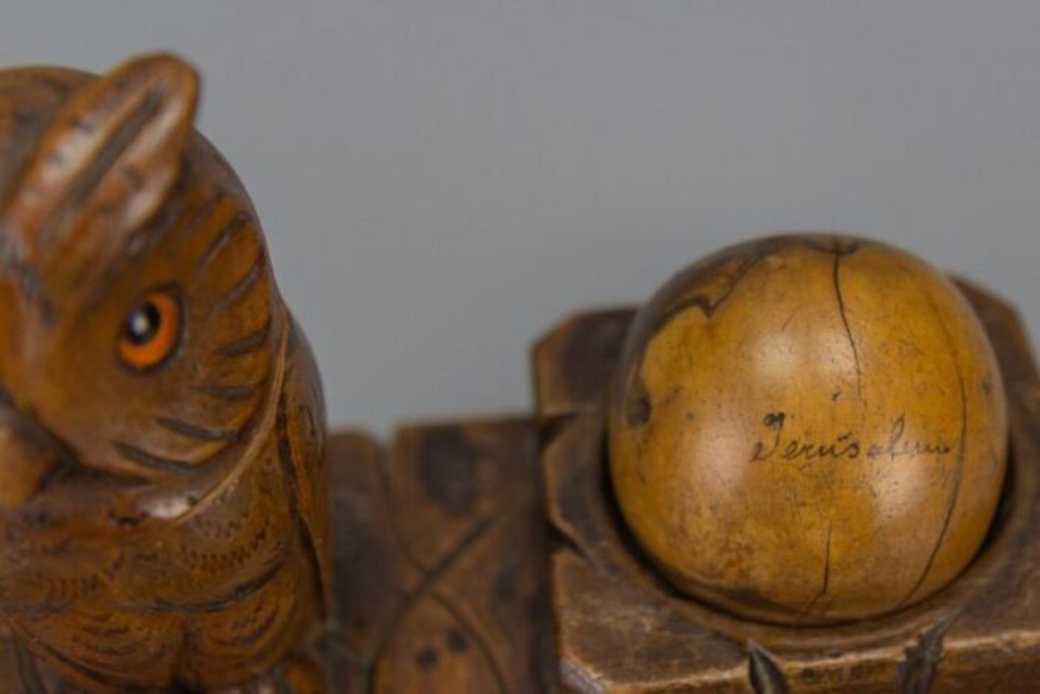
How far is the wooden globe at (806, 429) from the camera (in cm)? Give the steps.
Edges: (606, 434), (1009, 434)
Physical span ≈ 4.3 cm
Span in the image = 1009 - 606 = 403 px
Focal length ≈ 2230 px
Depth = focal length · physical span / span in the image = 2230 · 4.3 / 403 = 23.8 cm
